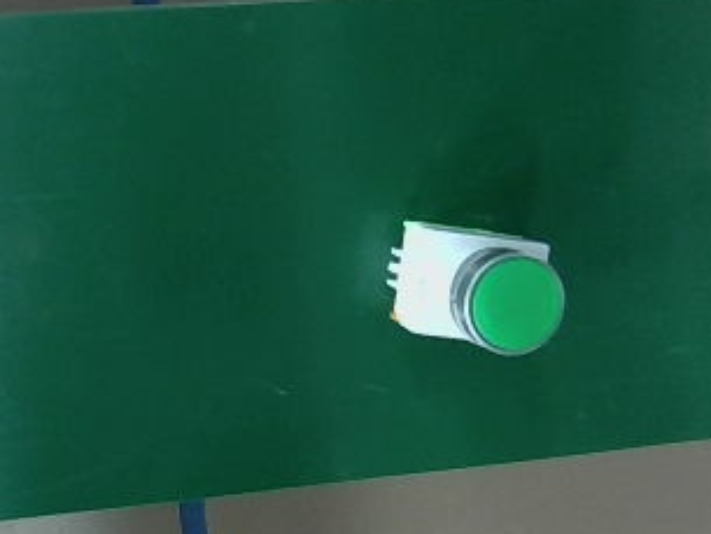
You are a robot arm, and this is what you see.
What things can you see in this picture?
There is a white device with a round, silver-rimmed cap on a green surface, with bits of blue and a greyish floor beyond its edges.

What's the z-distance of the button at (488, 285) from the camera? Roughly is fine.
I'd say 30 centimeters.

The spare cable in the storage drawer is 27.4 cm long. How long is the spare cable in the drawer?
27.4 cm

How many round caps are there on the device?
There is one round cap.

What depth does the camera see the spot at (642, 162) at? Roughly is fine.
The spot at (642, 162) sits about 36 centimeters away.

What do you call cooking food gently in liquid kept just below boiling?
Simmering

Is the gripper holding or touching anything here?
No gripper is visible in the photo, and nothing is seen holding or touching the device.

